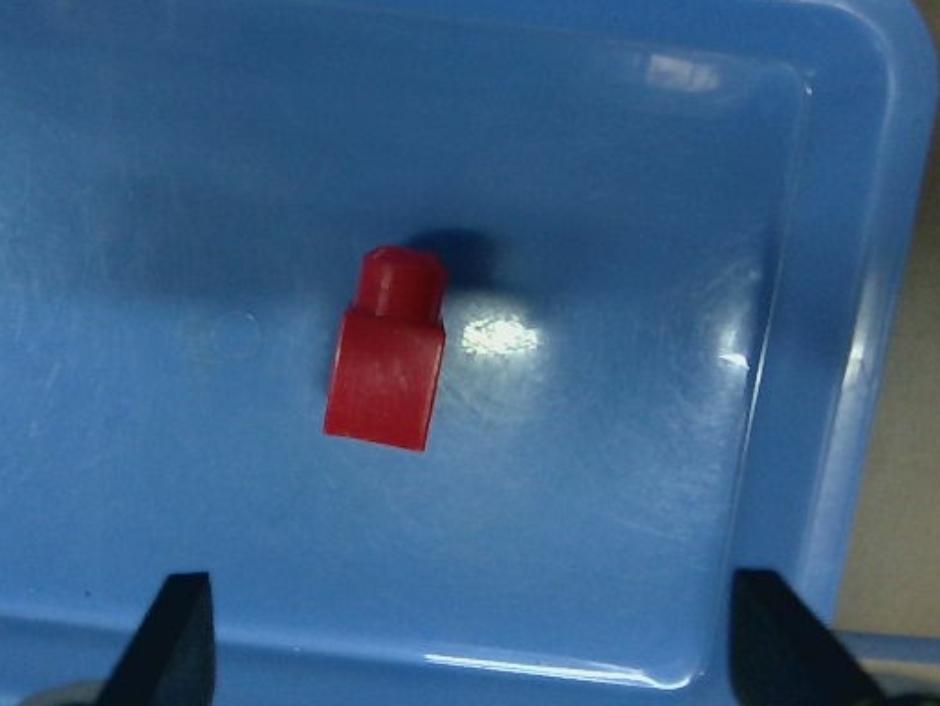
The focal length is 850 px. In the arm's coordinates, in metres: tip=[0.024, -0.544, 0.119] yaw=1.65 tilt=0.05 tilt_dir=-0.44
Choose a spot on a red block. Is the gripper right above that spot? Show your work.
Red block: pixel (391, 347)
Where the gripper would land: (456, 394)
Gap right in the picture ≈ -0.020 m
Gap up in the picture ≈ 0.024 m
Picture right, in the arm's axes = (cos(yaw), sin(yaw)) = (cos(1.65), sin(1.65)) = (-0.079, 0.997)
Picture up, in the arm's axes = (-sin(yaw), cos(yaw)) = (-0.997, -0.079)
Move = gap right × picture right + gap up × picture up = -0.020 × (-0.079, 0.997) + 0.024 × (-0.997, -0.079) = (-0.022, -0.022) m
Target = tip + move = (0.024, -0.544) + (-0.022, -0.022) = (0.002, -0.566) m
Distance to move = √((-0.022)² + (-0.022)²) = 0.031 m
Lined up (within 0.02 m)? 0.031 ≥ 0.02, so no
